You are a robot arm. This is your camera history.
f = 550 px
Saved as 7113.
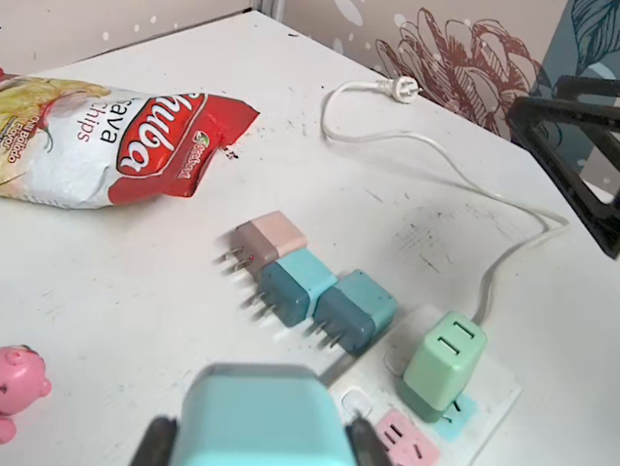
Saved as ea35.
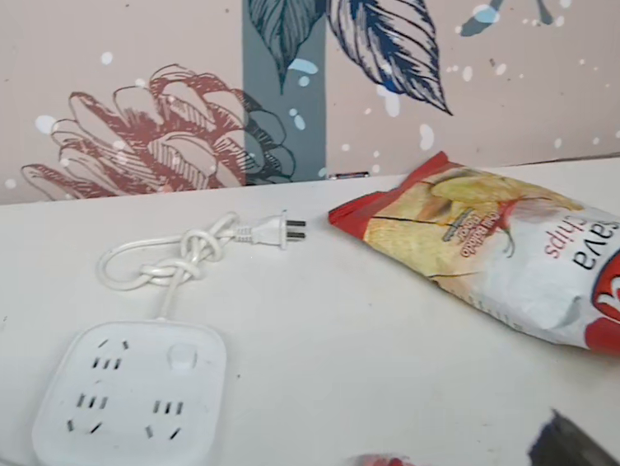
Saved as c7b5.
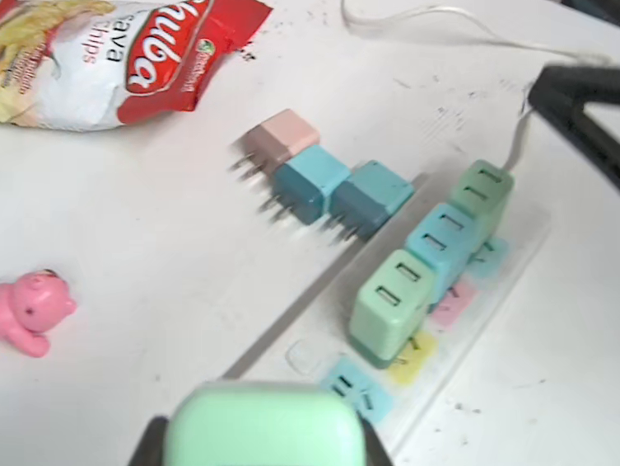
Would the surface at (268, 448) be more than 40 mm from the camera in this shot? Yes.
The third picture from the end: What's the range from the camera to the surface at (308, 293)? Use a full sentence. The camera is separated from the surface at (308, 293) by 408 mm.
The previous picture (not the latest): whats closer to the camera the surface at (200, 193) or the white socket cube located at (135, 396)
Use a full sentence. Depth-wise, of the surface at (200, 193) and the white socket cube located at (135, 396), the nearer is the white socket cube located at (135, 396).
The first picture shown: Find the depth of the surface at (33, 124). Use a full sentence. The distance from the camera to the surface at (33, 124) is 432 mm.
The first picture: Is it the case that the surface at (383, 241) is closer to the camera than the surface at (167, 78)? Yes.
